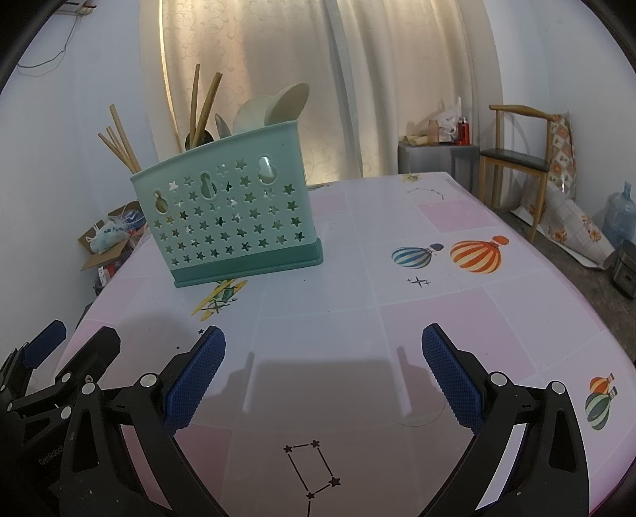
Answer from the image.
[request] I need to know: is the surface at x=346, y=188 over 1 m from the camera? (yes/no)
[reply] no
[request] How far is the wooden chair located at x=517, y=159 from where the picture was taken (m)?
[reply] 0.857
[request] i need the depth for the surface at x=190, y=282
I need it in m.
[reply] 0.254
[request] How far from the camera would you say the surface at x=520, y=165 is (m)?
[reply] 0.833
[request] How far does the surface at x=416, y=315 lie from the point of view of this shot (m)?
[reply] 0.178
